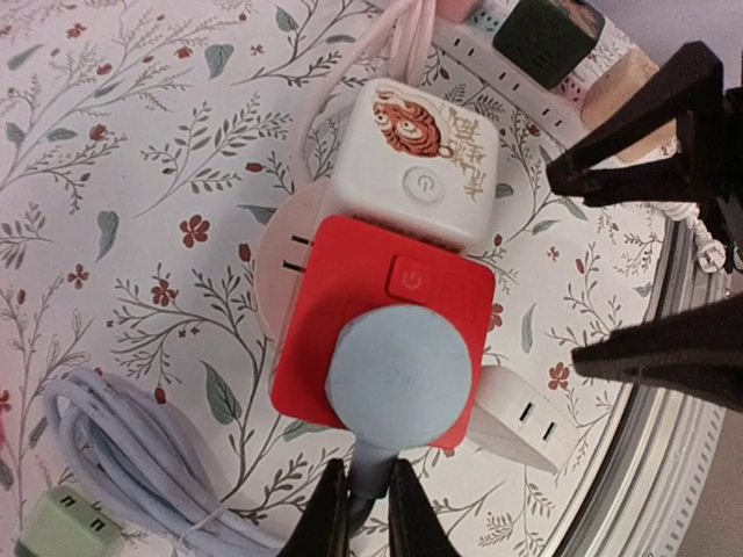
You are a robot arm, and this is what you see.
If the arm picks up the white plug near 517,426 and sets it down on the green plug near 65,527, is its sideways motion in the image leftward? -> Yes.
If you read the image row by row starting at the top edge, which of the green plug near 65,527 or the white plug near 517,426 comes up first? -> The white plug.
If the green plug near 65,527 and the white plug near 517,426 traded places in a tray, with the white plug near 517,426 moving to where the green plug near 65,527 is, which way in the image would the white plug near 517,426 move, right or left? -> Left.
